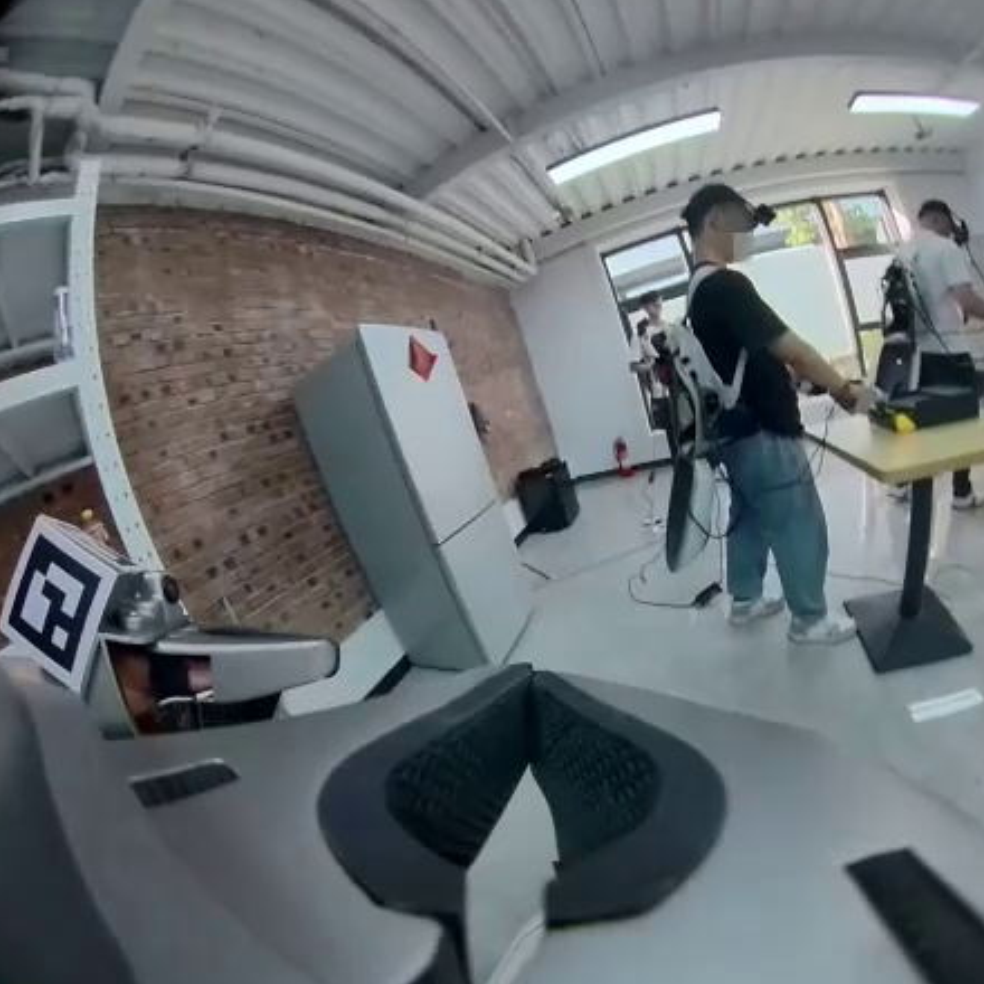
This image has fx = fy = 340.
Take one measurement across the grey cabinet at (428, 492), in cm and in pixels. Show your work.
Actual size ≈ 67.9 cm
Edge pixels: (343, 524), (488, 471)
Size in the image = √((488 - 343)² + (524 - 471)²) = 154 px
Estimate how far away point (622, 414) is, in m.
3.698
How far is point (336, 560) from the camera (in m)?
1.399
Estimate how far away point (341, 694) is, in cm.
126.9
